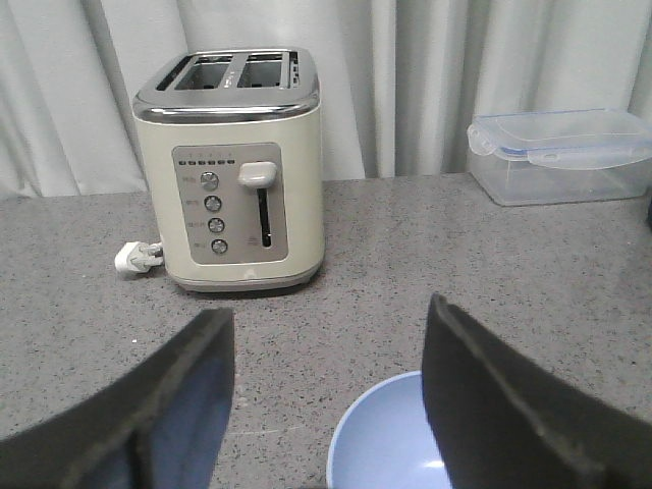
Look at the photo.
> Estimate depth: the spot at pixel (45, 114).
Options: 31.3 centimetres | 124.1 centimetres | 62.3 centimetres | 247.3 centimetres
62.3 centimetres
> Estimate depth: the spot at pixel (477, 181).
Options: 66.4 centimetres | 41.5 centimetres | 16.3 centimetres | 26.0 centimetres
66.4 centimetres
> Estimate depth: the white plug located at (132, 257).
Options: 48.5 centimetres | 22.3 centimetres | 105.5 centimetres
48.5 centimetres
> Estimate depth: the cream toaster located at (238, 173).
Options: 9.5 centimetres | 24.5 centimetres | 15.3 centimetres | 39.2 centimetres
39.2 centimetres
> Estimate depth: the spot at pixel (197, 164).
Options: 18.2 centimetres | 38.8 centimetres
38.8 centimetres
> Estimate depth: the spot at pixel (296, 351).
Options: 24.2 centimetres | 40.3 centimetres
40.3 centimetres
